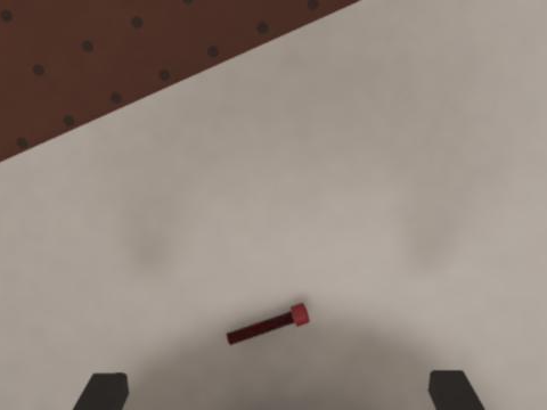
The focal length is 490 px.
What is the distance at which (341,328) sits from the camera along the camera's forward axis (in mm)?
186

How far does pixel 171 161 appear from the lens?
0.164 m

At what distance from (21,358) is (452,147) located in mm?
176

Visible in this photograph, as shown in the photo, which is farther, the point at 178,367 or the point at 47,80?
the point at 178,367

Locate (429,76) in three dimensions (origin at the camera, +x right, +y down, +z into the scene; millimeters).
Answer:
(51, -42, 159)

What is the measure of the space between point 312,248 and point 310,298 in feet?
0.066

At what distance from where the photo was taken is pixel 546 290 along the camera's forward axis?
18.4 centimetres

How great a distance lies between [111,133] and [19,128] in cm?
2.9

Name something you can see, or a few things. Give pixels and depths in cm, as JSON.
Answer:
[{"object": "bolt", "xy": [270, 325], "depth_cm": 17.8}]

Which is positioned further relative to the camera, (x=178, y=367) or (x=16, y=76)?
(x=178, y=367)

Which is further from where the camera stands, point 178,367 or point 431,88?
point 178,367

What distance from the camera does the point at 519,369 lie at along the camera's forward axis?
19.4 centimetres

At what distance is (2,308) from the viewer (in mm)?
179

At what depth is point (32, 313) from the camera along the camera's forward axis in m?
0.180

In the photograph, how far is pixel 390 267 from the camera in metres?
0.179

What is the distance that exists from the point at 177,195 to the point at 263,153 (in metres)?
0.033

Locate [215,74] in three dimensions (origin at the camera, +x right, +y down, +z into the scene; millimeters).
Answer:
(-18, -42, 156)

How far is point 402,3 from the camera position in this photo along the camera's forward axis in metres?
0.152
